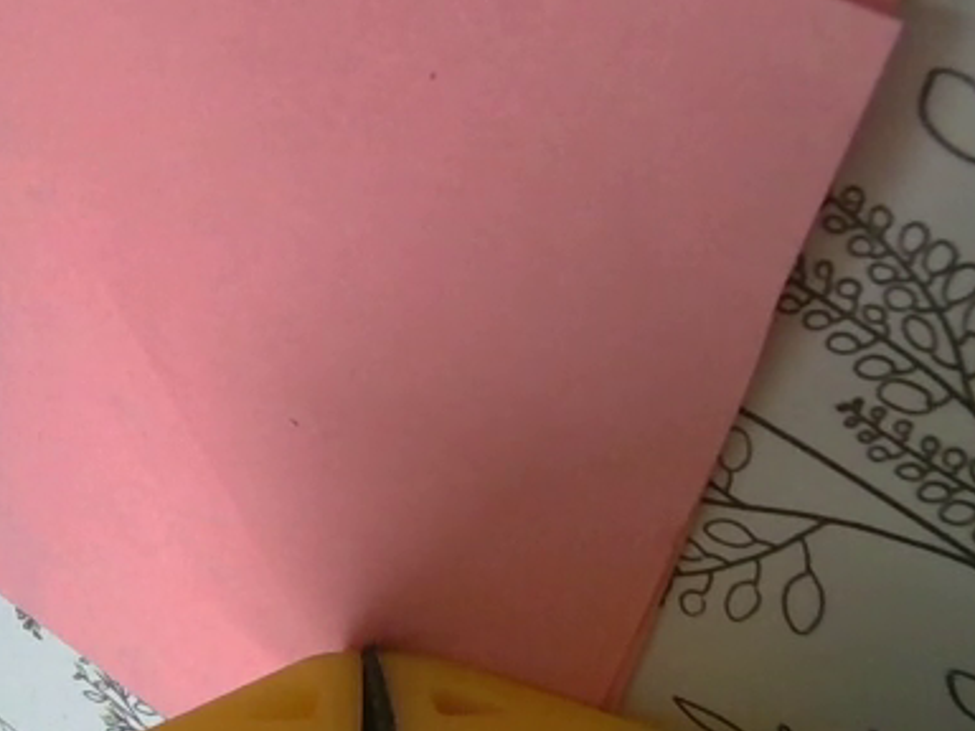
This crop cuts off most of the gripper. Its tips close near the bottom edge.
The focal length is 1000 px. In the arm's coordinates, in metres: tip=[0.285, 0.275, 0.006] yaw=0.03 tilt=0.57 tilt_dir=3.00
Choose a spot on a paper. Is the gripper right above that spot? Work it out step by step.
Paper: at (364, 219)
Spot straight below the gripper: (383, 696)
Error right in the picture ≈ 0.000 m
Error up in the picture ≈ 0.046 m
Picture right, in the arm's axes = (cos(yaw), sin(yaw)) = (cos(0.03), sin(0.03)) = (1.000, 0.030)
Picture up, in the arm's axes = (-sin(yaw), cos(yaw)) = (-0.030, 1.000)
Move = error right × picture right + error up × picture up = 0.000 × (1.000, 0.030) + 0.046 × (-0.030, 1.000) = (-0.001, 0.046) m
Goal = tip + move = (0.285, 0.275) + (-0.001, 0.046) = (0.284, 0.321) m
Length of the move = √((-0.001)² + 0.046²) = 0.046 m
Lined up (within 0.02 m)? 0.046 ≥ 0.02, so no
